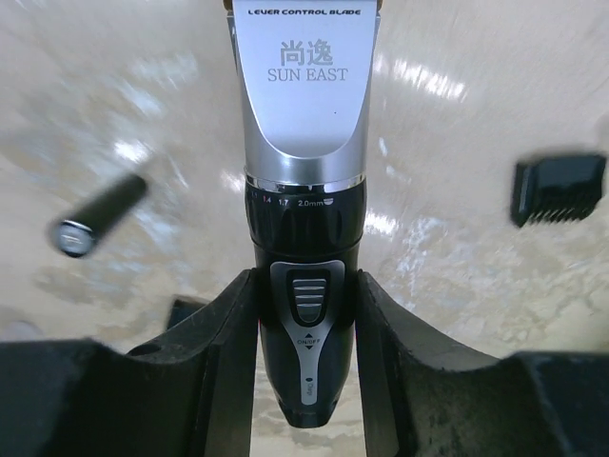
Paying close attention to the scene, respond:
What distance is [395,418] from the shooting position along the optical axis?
0.228 feet

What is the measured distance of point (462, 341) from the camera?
27.2 cm

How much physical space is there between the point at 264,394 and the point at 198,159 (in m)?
0.18

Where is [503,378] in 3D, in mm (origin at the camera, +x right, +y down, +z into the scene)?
(19, 15, 37)

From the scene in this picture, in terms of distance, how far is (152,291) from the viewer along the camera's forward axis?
24.0 centimetres

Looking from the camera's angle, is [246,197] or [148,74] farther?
[148,74]

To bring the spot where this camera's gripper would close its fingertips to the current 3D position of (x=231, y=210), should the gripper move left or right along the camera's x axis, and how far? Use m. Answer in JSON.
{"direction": "left", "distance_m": 0.046}

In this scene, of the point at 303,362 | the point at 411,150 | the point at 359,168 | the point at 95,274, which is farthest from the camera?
the point at 95,274

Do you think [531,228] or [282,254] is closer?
[282,254]

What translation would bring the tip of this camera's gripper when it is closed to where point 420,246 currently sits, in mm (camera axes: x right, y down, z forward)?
(69, -11, 86)

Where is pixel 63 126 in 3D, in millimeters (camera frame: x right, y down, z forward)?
(-130, -56, 193)

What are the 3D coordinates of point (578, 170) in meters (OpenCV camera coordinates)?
(0.149, -0.036, 0.207)

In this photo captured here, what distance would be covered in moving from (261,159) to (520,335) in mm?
255

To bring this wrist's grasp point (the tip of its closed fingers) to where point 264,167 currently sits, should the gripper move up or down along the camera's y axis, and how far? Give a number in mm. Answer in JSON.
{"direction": "up", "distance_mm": 37}

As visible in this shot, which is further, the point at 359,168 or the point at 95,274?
the point at 95,274

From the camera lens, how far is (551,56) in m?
0.19

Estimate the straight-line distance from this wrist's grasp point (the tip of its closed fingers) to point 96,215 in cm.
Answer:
9.3

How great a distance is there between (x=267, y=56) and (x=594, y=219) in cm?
23.7

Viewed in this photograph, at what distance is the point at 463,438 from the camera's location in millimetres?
47

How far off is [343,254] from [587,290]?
0.759 ft

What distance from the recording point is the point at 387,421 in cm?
7.6

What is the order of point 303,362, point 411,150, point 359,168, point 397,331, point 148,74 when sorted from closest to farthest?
point 397,331 → point 359,168 → point 303,362 → point 148,74 → point 411,150

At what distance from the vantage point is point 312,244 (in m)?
0.11

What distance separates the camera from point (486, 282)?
251 millimetres

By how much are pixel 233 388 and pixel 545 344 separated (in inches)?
10.96

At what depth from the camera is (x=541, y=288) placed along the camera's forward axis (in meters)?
0.26

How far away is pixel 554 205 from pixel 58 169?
28.1 centimetres
